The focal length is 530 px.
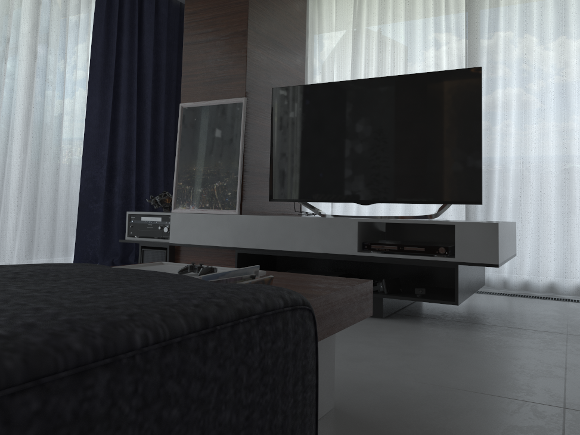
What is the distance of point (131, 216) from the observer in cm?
355

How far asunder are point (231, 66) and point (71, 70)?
1.60 m

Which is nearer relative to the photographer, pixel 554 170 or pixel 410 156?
pixel 410 156

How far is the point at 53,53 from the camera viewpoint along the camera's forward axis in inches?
152

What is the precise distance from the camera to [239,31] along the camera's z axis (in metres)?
3.14

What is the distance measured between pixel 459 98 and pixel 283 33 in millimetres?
1389

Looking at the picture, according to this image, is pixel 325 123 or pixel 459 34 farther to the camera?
pixel 459 34

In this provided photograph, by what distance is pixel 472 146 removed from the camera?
2651 mm

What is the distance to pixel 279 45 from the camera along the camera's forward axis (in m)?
3.46

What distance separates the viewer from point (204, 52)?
10.7 feet

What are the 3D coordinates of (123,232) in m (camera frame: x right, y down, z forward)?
(-1.44, 0.13, 4.56)

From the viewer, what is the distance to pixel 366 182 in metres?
2.92

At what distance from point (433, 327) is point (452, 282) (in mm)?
484

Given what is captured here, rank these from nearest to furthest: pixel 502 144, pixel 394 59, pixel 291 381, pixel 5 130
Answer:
pixel 291 381 → pixel 5 130 → pixel 502 144 → pixel 394 59

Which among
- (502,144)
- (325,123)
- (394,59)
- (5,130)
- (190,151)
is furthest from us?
(394,59)

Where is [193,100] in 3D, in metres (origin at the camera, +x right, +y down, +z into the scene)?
(-0.62, -0.74, 3.30)

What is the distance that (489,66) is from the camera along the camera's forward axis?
3.80 metres

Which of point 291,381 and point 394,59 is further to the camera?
point 394,59

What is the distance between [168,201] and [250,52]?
1218 millimetres

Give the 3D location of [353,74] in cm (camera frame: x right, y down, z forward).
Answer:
(53, -120, 433)

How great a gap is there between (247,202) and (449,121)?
125cm

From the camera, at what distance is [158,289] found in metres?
0.20

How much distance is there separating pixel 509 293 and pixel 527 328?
3.93ft
